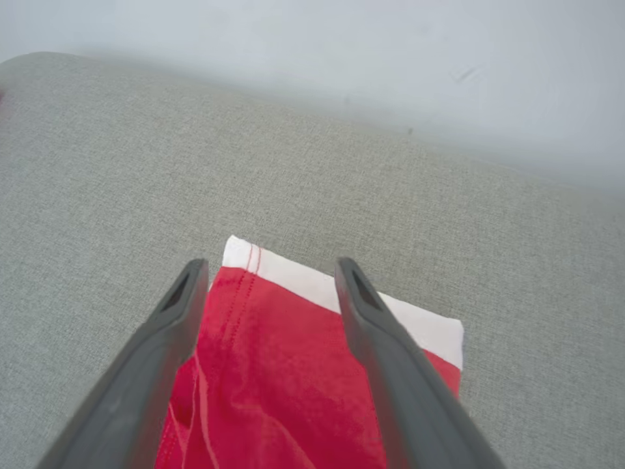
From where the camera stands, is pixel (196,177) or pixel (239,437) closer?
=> pixel (239,437)
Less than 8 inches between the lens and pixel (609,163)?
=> No.
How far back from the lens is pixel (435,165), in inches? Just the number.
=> 10.8
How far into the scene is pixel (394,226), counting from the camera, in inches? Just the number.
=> 9.5
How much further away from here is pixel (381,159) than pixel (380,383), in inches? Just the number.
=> 8.1
